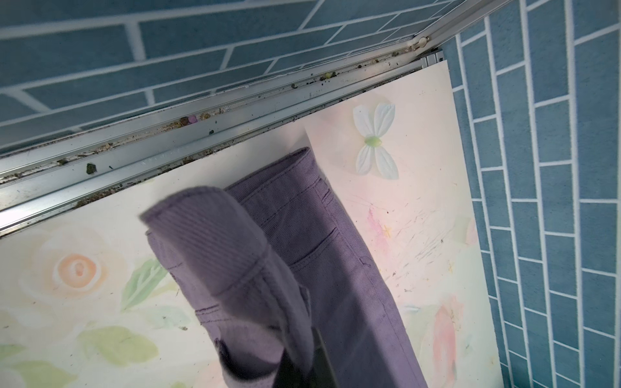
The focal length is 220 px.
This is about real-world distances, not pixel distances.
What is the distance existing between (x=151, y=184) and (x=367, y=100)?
0.279 m

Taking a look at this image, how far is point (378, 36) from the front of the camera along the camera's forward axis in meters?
0.287

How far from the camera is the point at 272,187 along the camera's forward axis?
0.766 ft

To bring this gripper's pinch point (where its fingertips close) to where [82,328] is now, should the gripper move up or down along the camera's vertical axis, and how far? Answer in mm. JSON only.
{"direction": "down", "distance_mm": 34}

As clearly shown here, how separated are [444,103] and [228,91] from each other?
390mm

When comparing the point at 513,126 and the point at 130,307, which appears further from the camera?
the point at 513,126

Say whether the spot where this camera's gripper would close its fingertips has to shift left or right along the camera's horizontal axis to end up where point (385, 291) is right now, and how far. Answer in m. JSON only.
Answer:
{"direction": "right", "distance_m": 0.122}

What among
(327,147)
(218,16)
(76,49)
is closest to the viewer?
(76,49)

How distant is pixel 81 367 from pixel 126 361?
0.029 meters

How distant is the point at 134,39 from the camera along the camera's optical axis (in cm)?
12.2

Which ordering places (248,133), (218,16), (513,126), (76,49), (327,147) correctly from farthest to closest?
(513,126) → (327,147) → (248,133) → (218,16) → (76,49)

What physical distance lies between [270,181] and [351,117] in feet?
0.481

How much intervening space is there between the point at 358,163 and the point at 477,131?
0.269 meters

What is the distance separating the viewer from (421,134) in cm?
37.4

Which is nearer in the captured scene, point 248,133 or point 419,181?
point 248,133

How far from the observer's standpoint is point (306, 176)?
25.4 cm

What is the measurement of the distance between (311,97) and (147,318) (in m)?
0.287

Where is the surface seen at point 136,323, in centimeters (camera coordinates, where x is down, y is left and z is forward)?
(9.0, 14.2, 18.5)

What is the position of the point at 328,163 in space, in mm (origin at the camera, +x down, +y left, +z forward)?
(-55, -32, 276)

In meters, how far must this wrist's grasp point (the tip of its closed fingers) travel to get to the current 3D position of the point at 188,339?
0.167

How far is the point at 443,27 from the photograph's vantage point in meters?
0.351

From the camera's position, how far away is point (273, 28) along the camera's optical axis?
0.549 feet

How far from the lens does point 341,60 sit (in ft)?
1.034

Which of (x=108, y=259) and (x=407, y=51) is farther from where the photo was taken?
(x=407, y=51)

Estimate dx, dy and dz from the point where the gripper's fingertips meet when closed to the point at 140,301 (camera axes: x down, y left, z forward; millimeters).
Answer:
(22, 138, 91)

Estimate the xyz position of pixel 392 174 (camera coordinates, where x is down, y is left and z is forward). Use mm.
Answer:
(-50, -139, 338)

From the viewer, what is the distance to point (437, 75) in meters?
0.385
